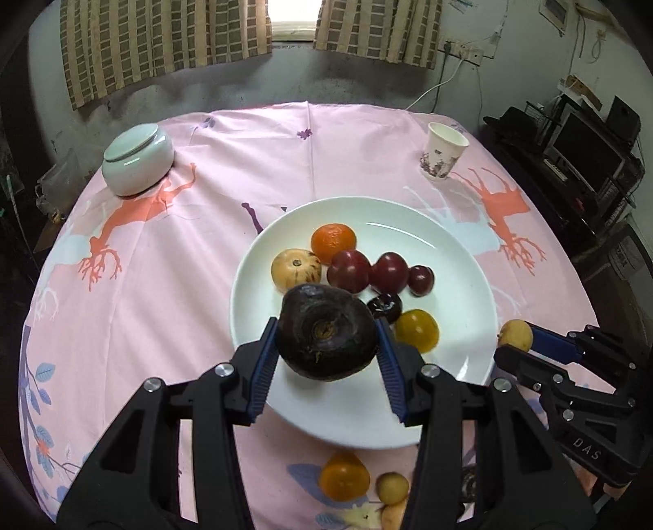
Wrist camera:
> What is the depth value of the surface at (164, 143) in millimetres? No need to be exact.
314mm
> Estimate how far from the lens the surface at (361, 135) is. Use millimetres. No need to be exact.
433mm
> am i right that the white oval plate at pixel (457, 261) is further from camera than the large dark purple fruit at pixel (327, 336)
Yes
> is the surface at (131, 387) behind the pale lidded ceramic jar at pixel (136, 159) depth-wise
No
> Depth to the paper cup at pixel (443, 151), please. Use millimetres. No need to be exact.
328mm
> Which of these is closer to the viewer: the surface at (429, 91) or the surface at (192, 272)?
The surface at (192, 272)
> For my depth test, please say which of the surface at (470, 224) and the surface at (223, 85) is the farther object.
The surface at (223, 85)
